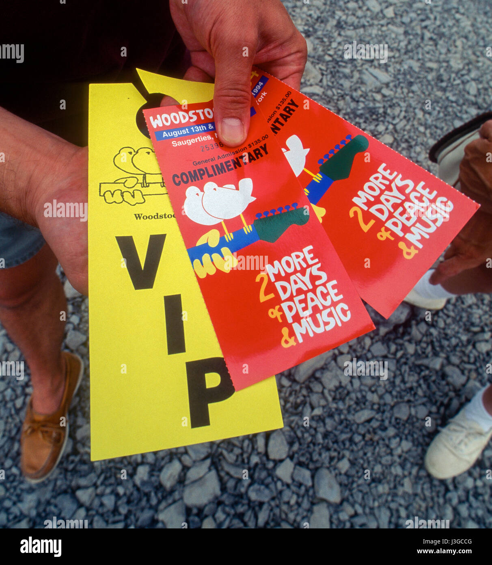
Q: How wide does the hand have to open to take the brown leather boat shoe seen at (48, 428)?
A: 3 in.
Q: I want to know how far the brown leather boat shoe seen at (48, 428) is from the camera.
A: 32 in.
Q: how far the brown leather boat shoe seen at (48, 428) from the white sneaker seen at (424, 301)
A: 32 in.
